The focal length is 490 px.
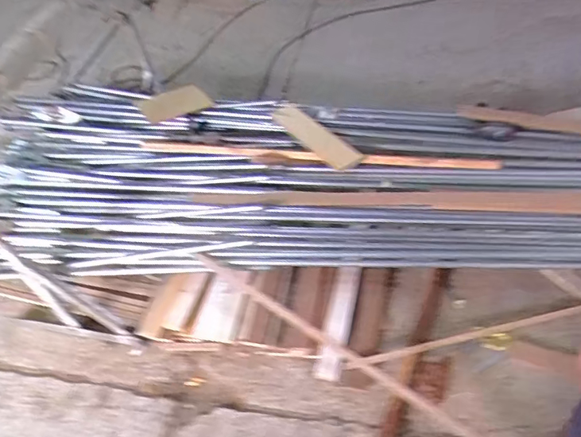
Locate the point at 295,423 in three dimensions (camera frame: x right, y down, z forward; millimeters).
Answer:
(16, 609, 1484)

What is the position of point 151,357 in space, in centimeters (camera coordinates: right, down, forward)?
(-46.6, 46.6, 168.6)

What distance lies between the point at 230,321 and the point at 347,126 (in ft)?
2.680

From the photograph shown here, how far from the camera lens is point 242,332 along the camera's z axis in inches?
65.39

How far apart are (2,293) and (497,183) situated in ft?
5.896

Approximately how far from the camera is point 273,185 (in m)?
1.656

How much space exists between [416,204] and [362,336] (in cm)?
54.1

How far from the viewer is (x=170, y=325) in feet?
6.097

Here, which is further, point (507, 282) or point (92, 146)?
point (92, 146)

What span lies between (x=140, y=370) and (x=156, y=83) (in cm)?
116.0

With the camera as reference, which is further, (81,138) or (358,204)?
(81,138)

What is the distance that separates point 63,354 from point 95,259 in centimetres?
41.7

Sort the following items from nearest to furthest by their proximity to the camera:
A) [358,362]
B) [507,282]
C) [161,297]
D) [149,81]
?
[358,362] < [507,282] < [161,297] < [149,81]

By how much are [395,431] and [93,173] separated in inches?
52.86

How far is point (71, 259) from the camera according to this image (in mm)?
1565

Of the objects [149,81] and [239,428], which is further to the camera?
[149,81]

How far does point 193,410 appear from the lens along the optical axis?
5.119 ft

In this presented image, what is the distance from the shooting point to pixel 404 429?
1.436m

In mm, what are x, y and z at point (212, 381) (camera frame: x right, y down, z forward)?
(-253, 531, 1631)

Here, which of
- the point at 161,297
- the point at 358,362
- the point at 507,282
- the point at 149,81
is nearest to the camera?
the point at 358,362

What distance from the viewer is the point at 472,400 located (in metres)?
1.445

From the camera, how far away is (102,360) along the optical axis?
5.573 ft

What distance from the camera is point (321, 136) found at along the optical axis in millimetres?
1737
